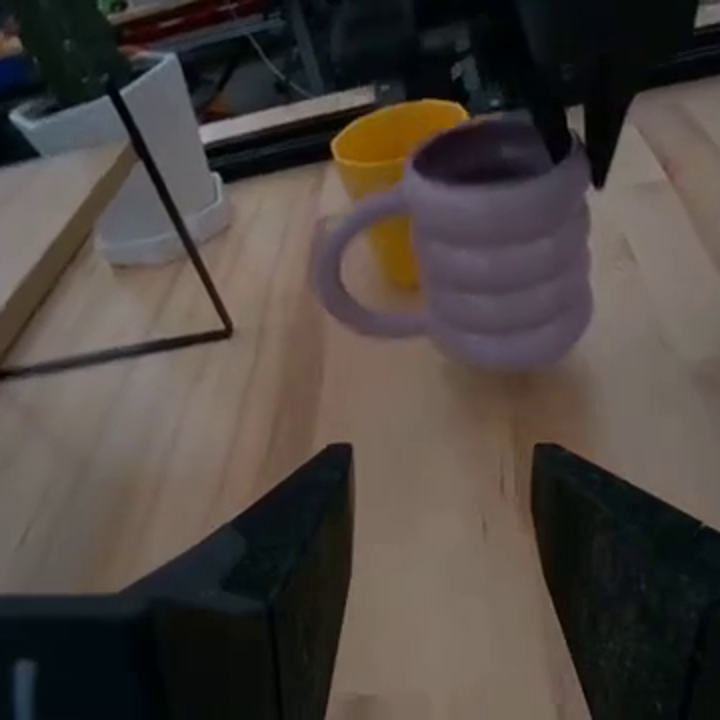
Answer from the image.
How far must I push the gripper forward so the fingertips line up with the ribbed lilac mug near (501,253)? Answer: 7.4 inches
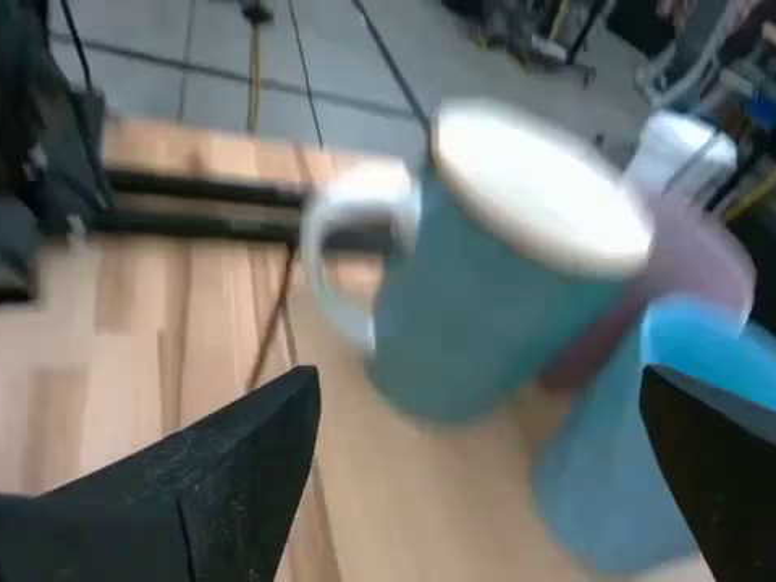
How far must I push the gripper forward so the fingertips line up with the white-rimmed mug near (489,277)? Answer: 2.9 inches
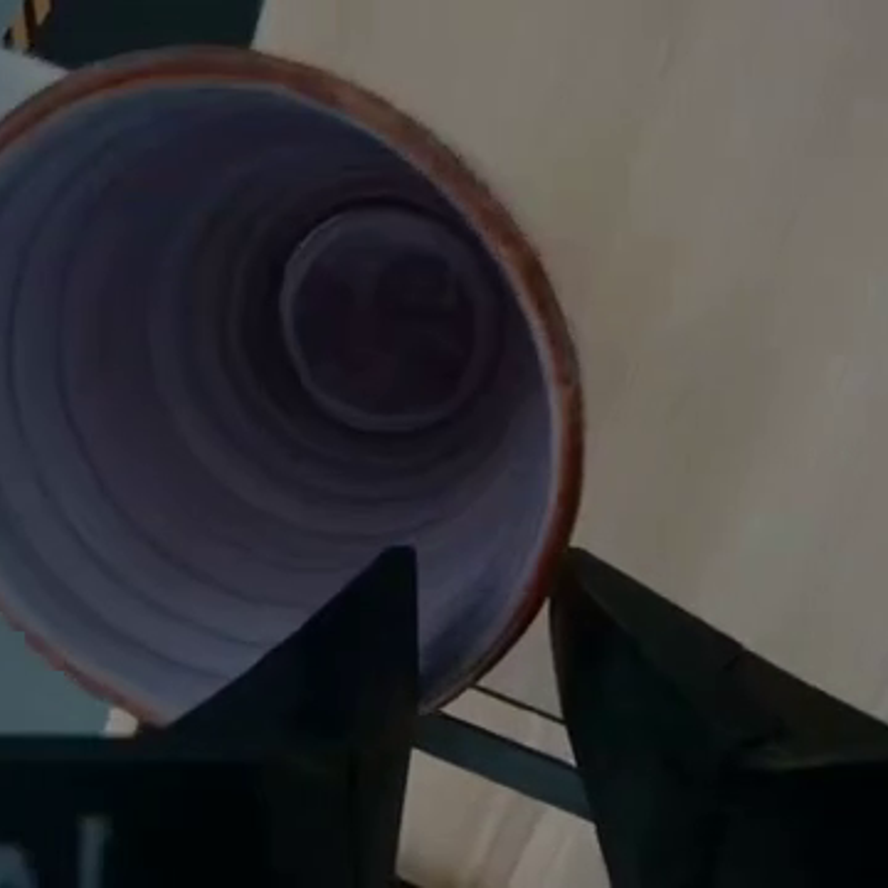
How far must I push the gripper forward so the fingertips line up with the lilac mug near (247,371)? Answer: 2.2 inches
